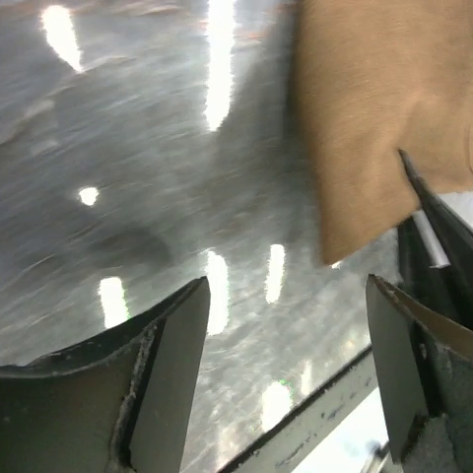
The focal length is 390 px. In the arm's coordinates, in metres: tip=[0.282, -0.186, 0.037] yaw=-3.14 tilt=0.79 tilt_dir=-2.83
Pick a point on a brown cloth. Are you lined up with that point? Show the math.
Brown cloth: at (418, 76)
Going straight down, the gripper lands at: (233, 246)
Error right in the image ≈ 0.114 m
Error up in the image ≈ 0.052 m
Image right, in the arm's axes = (cos(yaw), sin(yaw)) = (cos(-3.14), sin(-3.14)) = (-1.000, -0.002)
Image up, in the arm's axes = (-sin(yaw), cos(yaw)) = (0.002, -1.000)
Move = error right × image right + error up × image up = 0.114 × (-1.000, -0.002) + 0.052 × (0.002, -1.000) = (-0.114, -0.052) m
Goal = tip + move = (0.282, -0.186) + (-0.114, -0.052) = (0.168, -0.238) m
Length of the move = √((-0.114)² + (-0.052)²) = 0.125 m
Lined up (within 0.02 m)? 0.125 ≥ 0.02, so no
